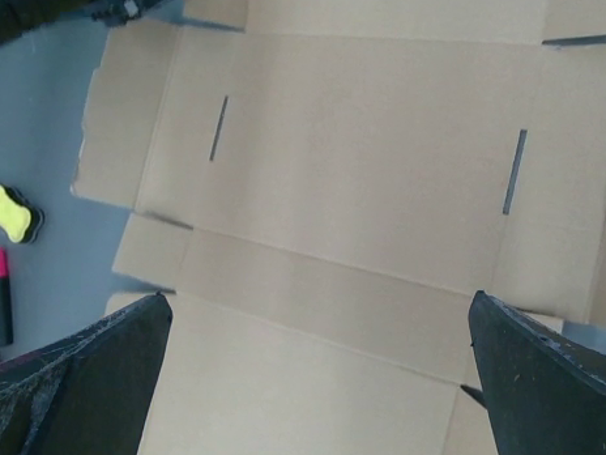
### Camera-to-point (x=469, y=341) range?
Roughly 344 mm.

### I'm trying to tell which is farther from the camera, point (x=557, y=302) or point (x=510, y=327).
Point (x=557, y=302) is the farther one.

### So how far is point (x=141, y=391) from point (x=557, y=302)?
About 281 mm, straight-line.

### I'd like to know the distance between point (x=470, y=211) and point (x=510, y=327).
Somewhere around 251 mm.

